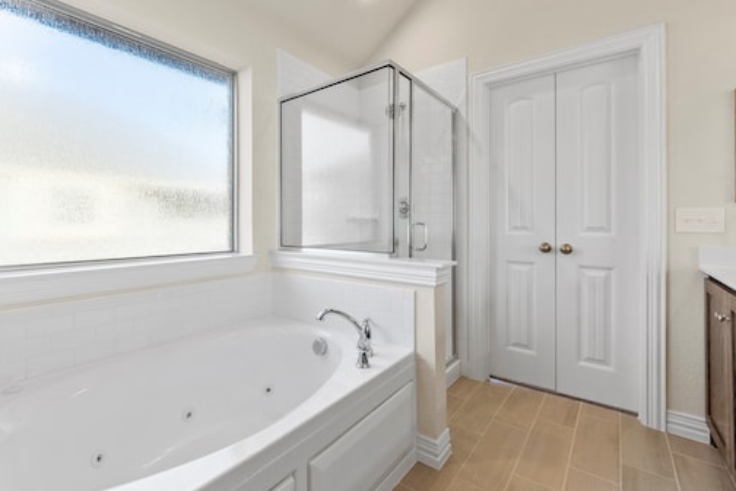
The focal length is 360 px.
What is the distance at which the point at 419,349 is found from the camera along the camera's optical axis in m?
1.73

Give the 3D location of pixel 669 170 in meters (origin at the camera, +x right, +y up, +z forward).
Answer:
(1.49, 0.39, 1.90)

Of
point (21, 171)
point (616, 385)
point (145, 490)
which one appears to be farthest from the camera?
point (616, 385)

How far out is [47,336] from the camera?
4.50ft

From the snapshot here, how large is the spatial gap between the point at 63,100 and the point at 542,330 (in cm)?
288

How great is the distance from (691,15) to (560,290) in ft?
5.12

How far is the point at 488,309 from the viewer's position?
2570 mm

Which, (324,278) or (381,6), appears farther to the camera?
(381,6)

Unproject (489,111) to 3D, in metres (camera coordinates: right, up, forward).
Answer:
(0.82, 0.92, 2.47)

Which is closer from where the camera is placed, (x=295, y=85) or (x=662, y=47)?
(x=662, y=47)

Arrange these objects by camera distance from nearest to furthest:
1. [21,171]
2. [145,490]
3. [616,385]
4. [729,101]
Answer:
[145,490] → [21,171] → [729,101] → [616,385]

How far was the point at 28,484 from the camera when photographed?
3.64ft

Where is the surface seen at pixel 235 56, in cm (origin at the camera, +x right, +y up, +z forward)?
(-78, 111, 200)

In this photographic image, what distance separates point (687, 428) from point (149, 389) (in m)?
2.56

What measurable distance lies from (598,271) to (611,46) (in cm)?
127

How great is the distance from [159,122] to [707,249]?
2794 mm

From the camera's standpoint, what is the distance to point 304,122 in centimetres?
230

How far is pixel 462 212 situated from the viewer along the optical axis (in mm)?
2553

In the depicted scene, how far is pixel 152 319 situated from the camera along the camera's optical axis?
5.60 feet

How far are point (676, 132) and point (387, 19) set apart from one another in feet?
6.37

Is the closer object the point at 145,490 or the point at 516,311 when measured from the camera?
the point at 145,490

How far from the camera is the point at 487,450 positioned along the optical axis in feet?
6.07

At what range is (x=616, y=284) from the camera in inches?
87.5
